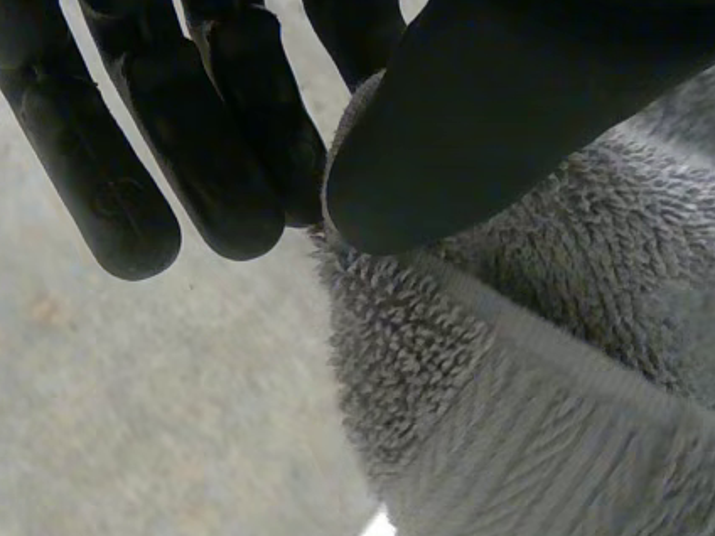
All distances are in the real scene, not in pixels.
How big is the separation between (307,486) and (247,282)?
22.9 cm

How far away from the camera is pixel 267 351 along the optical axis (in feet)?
2.309

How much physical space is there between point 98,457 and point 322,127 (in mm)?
425

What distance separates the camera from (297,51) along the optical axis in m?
0.747

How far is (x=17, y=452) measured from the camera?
60.8cm

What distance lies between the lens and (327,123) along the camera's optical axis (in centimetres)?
75.4

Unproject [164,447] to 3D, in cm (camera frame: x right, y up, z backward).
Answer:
(-19.5, -18.2, -65.7)

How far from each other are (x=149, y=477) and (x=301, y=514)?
166 millimetres

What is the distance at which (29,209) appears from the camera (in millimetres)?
628

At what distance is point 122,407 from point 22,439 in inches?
3.76

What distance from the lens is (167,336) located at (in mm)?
667

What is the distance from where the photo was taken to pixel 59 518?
0.616 meters

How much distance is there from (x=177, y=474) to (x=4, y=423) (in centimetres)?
17.4

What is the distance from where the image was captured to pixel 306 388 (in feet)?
2.350

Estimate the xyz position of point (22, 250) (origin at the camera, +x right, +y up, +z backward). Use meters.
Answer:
(-0.326, 0.017, -0.623)

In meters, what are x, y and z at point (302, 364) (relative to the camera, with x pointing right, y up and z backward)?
(-0.060, -0.105, -0.717)

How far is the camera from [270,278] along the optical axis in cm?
71.1

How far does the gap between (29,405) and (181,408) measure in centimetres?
14.5
